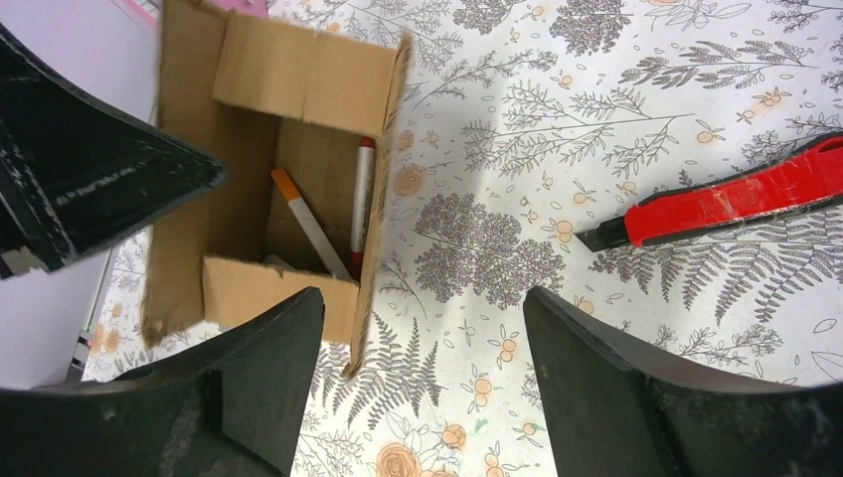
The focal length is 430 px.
If the black-and-red implement at pixel x=794, y=186 and the floral table covering at pixel x=587, y=103 were accidentally swapped, on which side of the floral table covering at pixel x=587, y=103 would the black-and-red implement at pixel x=794, y=186 then be, right or left? left
Which side of the black-and-red implement at pixel x=794, y=186 do I put my fingers on to slide it farther from the gripper, left or right, in the camera view? left
Suppose another picture is butted against this photo's right edge. Is the brown corrugated-cardboard express box at pixel x=255, y=70 nearer that shared border than the opposite edge? no
